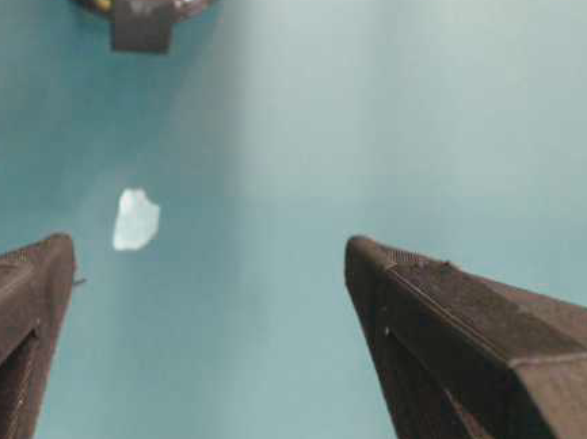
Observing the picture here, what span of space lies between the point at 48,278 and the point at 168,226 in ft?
0.394

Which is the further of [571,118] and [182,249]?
[571,118]

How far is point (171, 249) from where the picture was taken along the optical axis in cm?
25.1

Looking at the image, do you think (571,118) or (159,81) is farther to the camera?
(571,118)

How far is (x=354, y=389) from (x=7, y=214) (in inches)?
4.42

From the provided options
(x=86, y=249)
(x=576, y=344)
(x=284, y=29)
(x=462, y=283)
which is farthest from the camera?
(x=284, y=29)

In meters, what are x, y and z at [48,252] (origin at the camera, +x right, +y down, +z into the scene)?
(-0.040, 0.005, 0.139)

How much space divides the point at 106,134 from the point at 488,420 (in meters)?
0.179

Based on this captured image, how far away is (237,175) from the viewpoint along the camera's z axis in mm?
262

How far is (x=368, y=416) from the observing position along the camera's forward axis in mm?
250

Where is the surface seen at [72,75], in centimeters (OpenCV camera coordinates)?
(-6.7, -4.4, 25.9)

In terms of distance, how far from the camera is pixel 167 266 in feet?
0.819

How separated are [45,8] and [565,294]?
0.605 ft

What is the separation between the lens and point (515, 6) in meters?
0.299

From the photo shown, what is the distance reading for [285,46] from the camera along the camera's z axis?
0.908 feet

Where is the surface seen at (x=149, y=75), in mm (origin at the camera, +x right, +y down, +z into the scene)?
(-44, -45, 265)

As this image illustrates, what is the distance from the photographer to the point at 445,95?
28.4 centimetres

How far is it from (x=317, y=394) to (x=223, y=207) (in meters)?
0.061

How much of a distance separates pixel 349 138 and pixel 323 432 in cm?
9.0

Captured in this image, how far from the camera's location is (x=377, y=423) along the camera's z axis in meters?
0.250

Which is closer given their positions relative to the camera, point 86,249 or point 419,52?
point 86,249

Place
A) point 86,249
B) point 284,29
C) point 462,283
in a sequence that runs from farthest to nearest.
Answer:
1. point 284,29
2. point 86,249
3. point 462,283

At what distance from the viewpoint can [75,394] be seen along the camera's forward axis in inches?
9.23
